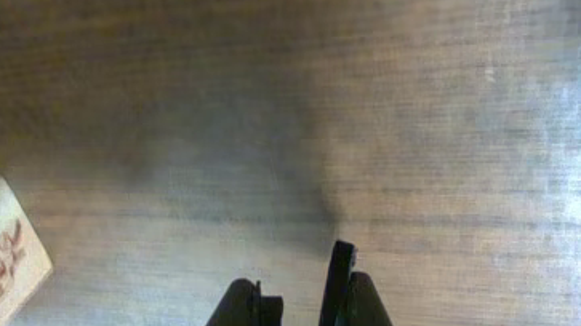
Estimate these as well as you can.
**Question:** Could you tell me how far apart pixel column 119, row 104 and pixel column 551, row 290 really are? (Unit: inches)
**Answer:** 3.6 inches.

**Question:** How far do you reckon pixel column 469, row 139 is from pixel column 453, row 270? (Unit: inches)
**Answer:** 1.2 inches.

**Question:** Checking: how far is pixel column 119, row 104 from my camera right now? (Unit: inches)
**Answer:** 4.0 inches.

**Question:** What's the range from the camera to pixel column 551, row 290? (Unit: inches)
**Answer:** 4.0 inches.

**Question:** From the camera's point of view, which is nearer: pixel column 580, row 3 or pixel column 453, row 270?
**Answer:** Pixel column 580, row 3.

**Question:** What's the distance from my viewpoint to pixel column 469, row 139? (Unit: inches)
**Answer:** 3.5 inches.

